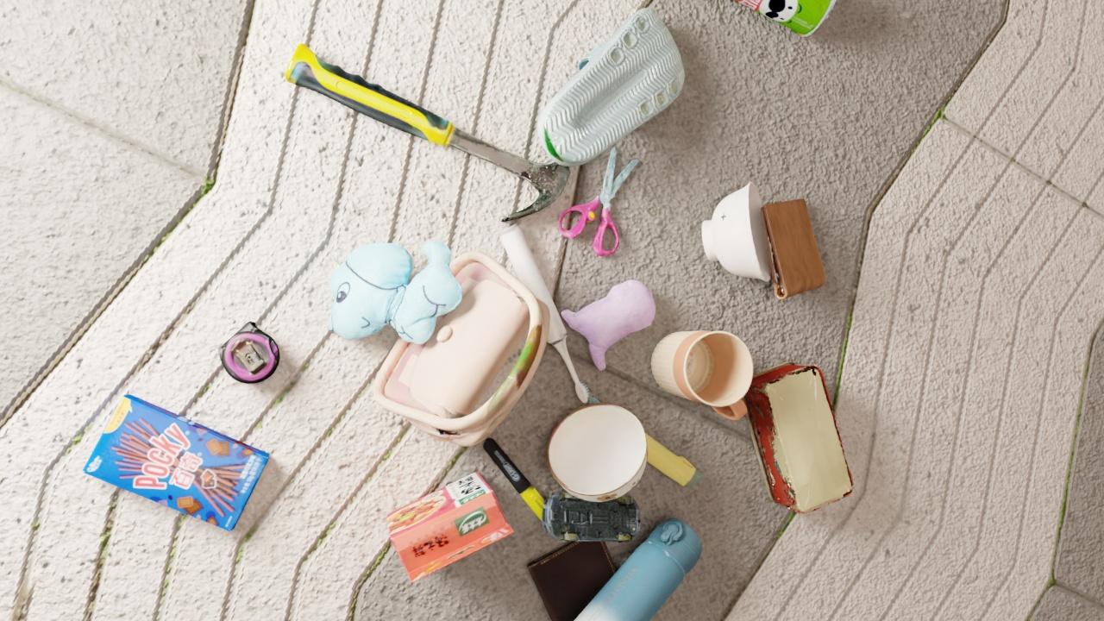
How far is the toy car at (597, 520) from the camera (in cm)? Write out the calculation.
Edges: (542, 515), (640, 521)
Real size: about 11.4 cm
Size in the image = sqrt((640 - 542)^2 + (521 - 515)^2) = 98 px
Focal length: about 790 px
Distance = focal length * real size / size in the image = 790 * 11.4 / 98 = 91.9 cm
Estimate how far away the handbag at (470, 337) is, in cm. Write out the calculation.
Edges: (518, 280), (416, 428)
Real size: about 17.8 cm
Size in the image = sqrt((518 - 416)^2 + (428 - 280)^2) = 180 px
Distance = focal length * real size / size in the image = 790 * 17.8 / 180 = 78.1 cm
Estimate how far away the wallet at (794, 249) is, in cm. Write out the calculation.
Edges: (787, 200), (801, 293)
Real size: about 11.4 cm
Size in the image = sqrt((801 - 787)^2 + (293 - 200)^2) = 94 px
Distance = focal length * real size / size in the image = 790 * 11.4 / 94 = 95.8 cm
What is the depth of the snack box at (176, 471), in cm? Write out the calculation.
Edges: (104, 430), (252, 493)
Real size: about 16.5 cm
Size in the image = sqrt((252 - 104)^2 + (493 - 430)^2) = 161 px
Distance = focal length * real size / size in the image = 790 * 16.5 / 161 = 81.0 cm
